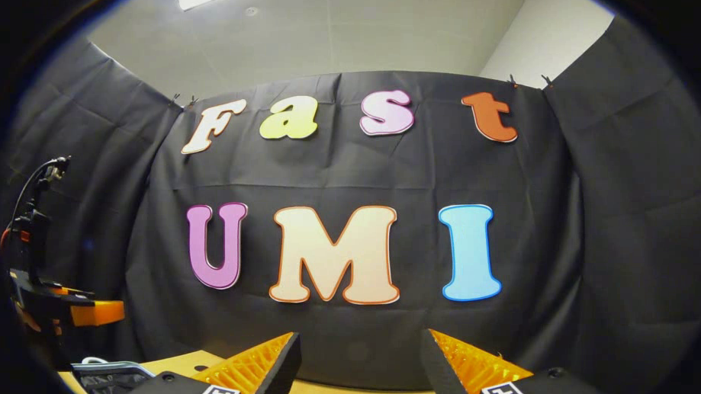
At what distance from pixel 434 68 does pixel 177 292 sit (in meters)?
2.831

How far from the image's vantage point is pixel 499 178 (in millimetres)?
702

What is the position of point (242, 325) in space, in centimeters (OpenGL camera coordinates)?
(-35.8, -45.3, -63.5)

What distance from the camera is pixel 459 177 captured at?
739 mm

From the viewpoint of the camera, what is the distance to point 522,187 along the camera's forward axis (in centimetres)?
66.8

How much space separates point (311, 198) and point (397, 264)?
13.75 inches

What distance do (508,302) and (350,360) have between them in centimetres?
50.8

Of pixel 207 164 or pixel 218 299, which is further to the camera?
pixel 207 164

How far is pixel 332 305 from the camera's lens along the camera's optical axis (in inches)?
25.03

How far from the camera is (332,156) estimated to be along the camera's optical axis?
2.771 feet

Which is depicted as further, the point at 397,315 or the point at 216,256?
the point at 216,256

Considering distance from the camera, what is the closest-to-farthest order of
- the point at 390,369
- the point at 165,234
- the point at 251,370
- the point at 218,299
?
the point at 251,370
the point at 390,369
the point at 218,299
the point at 165,234

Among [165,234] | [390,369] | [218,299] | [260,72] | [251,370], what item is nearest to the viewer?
[251,370]

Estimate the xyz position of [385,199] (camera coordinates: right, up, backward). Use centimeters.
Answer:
(10.8, -0.7, -75.4)

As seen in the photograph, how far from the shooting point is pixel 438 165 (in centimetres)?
77.0

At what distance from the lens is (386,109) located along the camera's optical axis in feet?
2.930

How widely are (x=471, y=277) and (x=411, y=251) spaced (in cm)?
19.7

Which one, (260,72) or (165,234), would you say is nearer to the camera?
(165,234)

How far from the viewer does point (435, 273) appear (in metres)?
0.633

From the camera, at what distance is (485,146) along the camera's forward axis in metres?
0.761

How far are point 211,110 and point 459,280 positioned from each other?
4.504 ft

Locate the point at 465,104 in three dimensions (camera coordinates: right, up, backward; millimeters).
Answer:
(451, 438, -850)

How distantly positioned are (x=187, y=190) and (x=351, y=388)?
3.374ft
